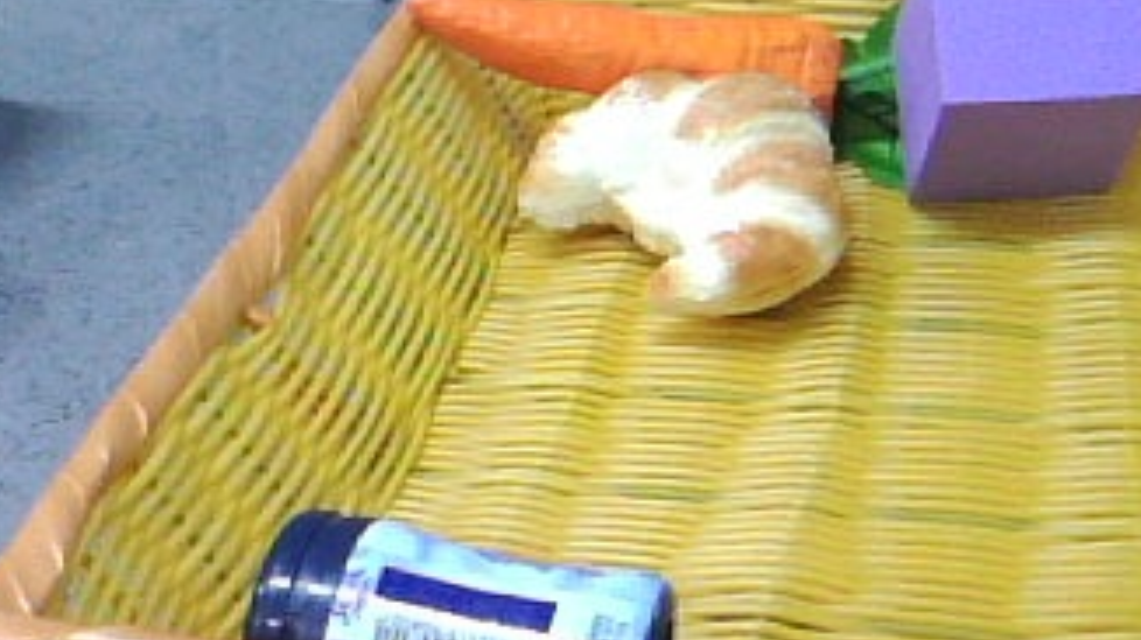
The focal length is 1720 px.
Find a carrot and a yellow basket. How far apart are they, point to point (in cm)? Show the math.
Carrot: pixel (621, 33), depth ≈ 53.3 cm
Yellow basket: pixel (792, 491), depth ≈ 42.4 cm
Offset in the image plane ≈ 14.1 cm
Depth offset = 53.3 - 42.4 = 10.9 cm
Straight-line distance = sqrt(offset in the image plane^2 + depth offset^2) = sqrt(14.1^2 + 10.9^2) = 17.8 cm
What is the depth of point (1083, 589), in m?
0.39
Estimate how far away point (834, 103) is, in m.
0.55
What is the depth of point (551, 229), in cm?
52.3
